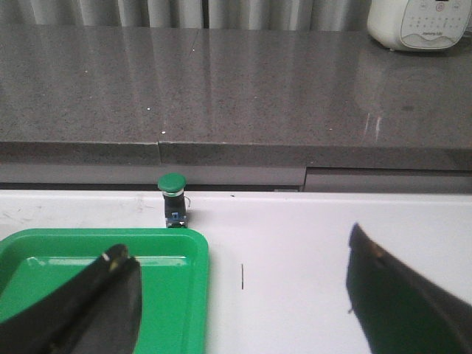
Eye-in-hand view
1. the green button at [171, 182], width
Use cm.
3.6 centimetres or so.
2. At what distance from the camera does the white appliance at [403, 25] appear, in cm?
Its depth is about 83.0 centimetres.
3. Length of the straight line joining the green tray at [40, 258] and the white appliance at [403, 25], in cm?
Close to 85.1 centimetres.
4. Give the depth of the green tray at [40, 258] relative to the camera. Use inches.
The green tray at [40, 258] sits about 18.5 inches away.
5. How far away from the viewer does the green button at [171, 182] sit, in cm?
The depth is 48.9 centimetres.
